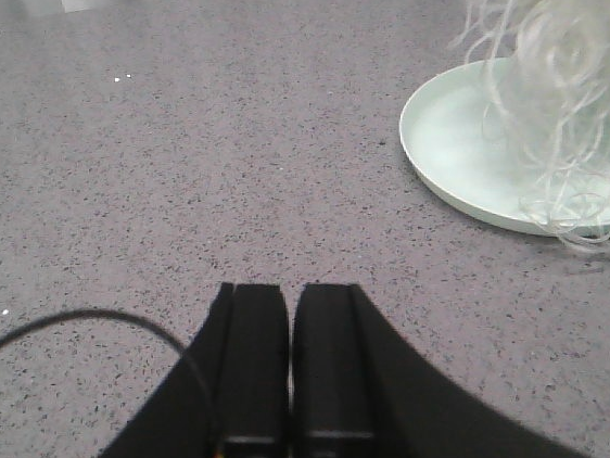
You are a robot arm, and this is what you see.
Input: Which of these is closer to the viewer: the spot at pixel (544, 99) or the spot at pixel (148, 72)?
a: the spot at pixel (544, 99)
b: the spot at pixel (148, 72)
Output: a
Input: What's the depth of the spot at pixel (244, 422) in this frame?
a: 4 cm
b: 8 cm
c: 14 cm
Output: b
Input: How far does the camera sit from the spot at pixel (547, 70)?
a: 62 cm
b: 30 cm
c: 129 cm
d: 15 cm
Output: b
Input: Less than 20 cm between the lens and the spot at pixel (503, 189)?
a: Yes
b: No
Output: b
Input: In this image, which is closer: the spot at pixel (259, 106) or the spot at pixel (217, 246)?
a: the spot at pixel (259, 106)
b: the spot at pixel (217, 246)
Output: b
